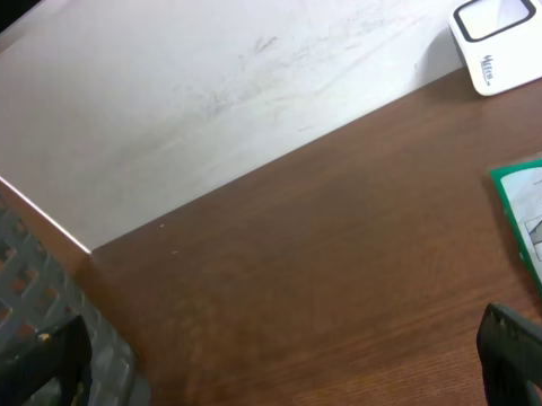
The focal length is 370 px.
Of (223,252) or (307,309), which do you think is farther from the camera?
(223,252)

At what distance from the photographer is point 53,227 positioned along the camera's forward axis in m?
0.728

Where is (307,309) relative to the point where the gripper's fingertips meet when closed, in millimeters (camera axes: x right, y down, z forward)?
(33, 62, 234)

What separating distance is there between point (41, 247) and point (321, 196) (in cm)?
30.6

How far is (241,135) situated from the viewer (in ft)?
2.021

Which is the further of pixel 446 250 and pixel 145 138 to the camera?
pixel 145 138

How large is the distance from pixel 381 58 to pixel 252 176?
0.275m

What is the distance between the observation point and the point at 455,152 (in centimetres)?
39.5

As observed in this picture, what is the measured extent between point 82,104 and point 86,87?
0.098 feet

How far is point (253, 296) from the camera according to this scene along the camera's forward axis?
15.08 inches

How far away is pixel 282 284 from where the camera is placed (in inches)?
14.67

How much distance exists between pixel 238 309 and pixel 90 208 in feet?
1.507

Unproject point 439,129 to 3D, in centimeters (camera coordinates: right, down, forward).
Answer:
(20.8, -9.1, 44.8)

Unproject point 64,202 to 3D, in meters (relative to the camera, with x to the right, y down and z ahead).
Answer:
(-0.392, -0.001, 0.698)

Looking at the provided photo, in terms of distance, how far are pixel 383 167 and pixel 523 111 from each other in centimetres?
15.7

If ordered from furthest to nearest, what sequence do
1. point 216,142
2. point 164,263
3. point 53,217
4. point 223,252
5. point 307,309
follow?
point 53,217
point 216,142
point 164,263
point 223,252
point 307,309

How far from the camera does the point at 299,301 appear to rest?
34.1 cm

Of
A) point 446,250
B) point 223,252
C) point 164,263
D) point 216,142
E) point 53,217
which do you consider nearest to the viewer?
point 446,250

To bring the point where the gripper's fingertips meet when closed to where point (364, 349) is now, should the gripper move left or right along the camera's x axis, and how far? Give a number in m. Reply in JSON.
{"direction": "right", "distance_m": 0.069}

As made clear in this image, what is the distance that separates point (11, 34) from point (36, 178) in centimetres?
24.6

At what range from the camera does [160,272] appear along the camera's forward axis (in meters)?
0.532

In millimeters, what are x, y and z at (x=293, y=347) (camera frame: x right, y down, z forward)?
(18, 121, 304)

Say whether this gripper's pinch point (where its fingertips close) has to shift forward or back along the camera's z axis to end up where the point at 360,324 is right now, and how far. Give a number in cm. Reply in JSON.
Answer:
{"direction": "forward", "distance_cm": 19.3}

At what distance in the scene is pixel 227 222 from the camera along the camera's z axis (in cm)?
54.5

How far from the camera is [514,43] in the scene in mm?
406

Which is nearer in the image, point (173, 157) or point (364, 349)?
point (364, 349)

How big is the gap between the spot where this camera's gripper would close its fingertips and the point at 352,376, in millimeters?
194
